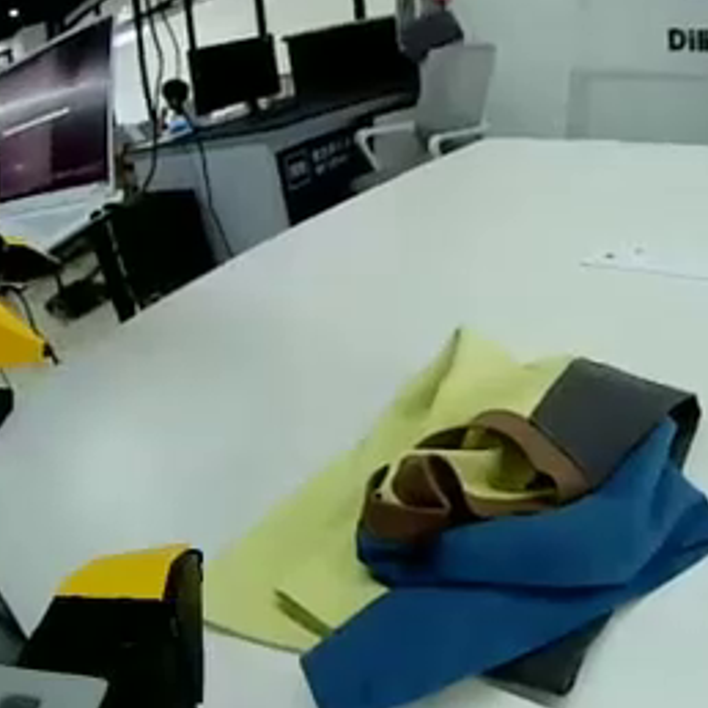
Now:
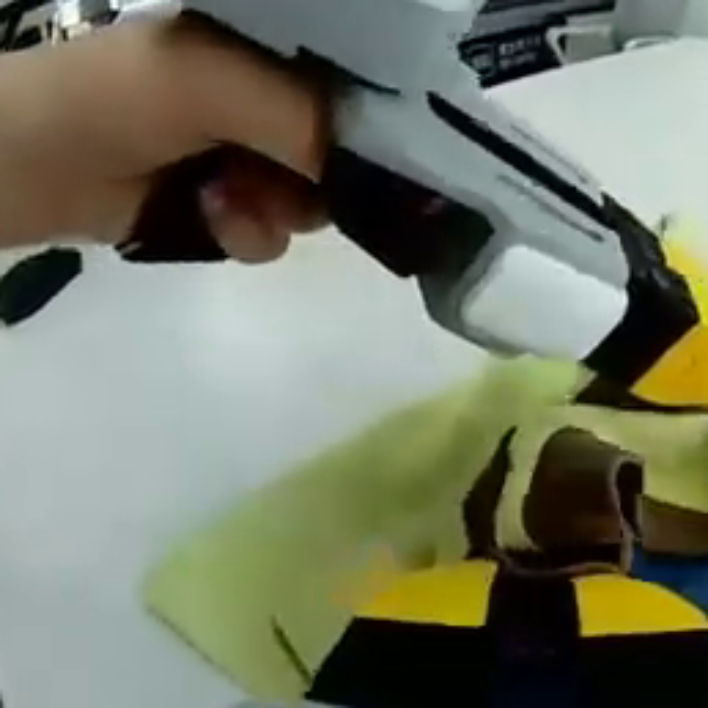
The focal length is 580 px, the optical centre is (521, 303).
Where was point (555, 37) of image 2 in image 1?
[364, 138]
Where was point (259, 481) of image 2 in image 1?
[238, 531]
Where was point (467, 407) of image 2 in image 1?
[359, 464]
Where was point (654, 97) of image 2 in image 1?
[454, 211]
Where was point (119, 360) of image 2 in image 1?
[91, 475]
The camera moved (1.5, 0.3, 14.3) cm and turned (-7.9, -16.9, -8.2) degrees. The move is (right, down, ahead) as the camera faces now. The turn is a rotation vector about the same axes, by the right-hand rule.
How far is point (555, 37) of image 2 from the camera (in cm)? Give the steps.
Same point in image 1: (364, 138)
Lens distortion: too large to triangulate
Estimated depth ≈ 218.5 cm
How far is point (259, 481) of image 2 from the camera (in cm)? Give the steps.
Same point in image 1: (238, 531)
Lens distortion: too large to triangulate
Estimated depth ≈ 19.7 cm
